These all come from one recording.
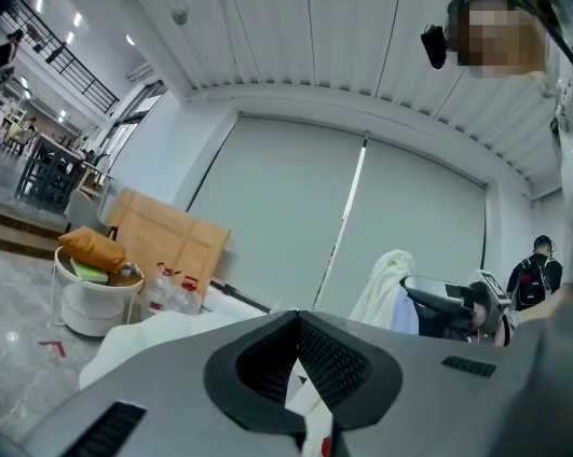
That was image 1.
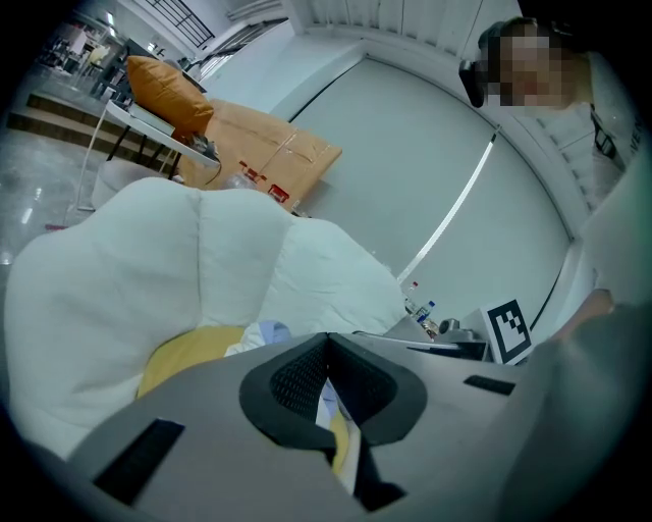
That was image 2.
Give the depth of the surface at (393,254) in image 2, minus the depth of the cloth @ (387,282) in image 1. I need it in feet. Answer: 3.3
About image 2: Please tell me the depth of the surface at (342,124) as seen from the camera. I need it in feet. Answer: 4.0
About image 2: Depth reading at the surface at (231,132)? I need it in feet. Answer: 3.7
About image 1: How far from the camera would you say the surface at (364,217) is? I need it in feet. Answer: 5.1
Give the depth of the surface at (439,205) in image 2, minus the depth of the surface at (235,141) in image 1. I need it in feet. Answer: -3.3
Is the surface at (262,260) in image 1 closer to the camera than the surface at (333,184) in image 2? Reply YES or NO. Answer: NO
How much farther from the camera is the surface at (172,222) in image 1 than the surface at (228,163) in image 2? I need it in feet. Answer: 1.5
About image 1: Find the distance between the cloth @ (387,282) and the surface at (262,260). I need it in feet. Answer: 5.0
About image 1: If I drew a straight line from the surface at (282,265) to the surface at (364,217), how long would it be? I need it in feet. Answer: 3.2
